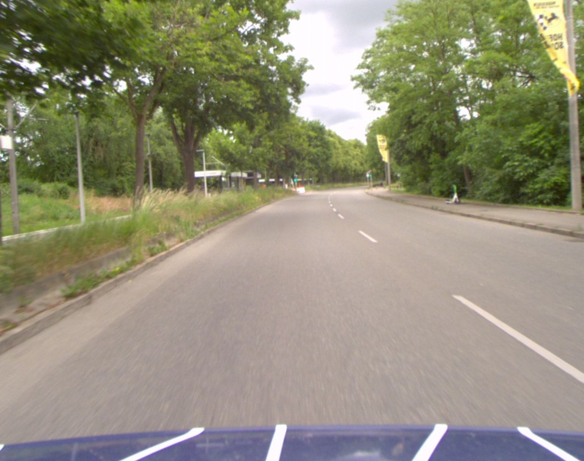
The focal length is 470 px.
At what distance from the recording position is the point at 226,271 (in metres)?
9.65

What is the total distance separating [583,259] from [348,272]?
4739 mm

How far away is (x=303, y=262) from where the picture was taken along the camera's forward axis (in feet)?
33.7

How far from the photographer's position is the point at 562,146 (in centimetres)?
1925

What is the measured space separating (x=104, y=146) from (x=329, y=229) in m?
36.7

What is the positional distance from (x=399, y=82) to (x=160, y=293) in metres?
30.5

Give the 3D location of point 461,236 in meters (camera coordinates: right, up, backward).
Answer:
(4.85, -0.14, -13.78)

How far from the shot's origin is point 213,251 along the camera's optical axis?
12.6m

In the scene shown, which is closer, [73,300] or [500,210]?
[73,300]

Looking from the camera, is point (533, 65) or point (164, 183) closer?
point (533, 65)

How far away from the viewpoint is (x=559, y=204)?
65.8 ft

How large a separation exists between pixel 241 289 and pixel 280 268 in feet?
5.97

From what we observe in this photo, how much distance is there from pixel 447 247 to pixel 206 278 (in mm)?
6030

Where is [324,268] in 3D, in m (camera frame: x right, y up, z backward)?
(0.62, -0.73, -9.43)

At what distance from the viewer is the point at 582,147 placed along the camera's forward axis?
18.9 m

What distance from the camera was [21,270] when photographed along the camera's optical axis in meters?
6.16

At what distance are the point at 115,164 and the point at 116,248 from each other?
4703 cm

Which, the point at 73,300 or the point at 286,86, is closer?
the point at 73,300

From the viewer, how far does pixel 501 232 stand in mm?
14291

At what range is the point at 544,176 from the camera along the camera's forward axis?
1932cm

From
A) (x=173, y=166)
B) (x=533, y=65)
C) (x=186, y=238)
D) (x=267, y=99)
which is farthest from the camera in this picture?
(x=173, y=166)

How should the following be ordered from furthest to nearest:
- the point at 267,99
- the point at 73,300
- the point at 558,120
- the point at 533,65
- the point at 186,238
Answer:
the point at 533,65
the point at 267,99
the point at 558,120
the point at 186,238
the point at 73,300

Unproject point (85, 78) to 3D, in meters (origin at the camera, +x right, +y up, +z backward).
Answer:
(-3.00, 2.20, -6.60)
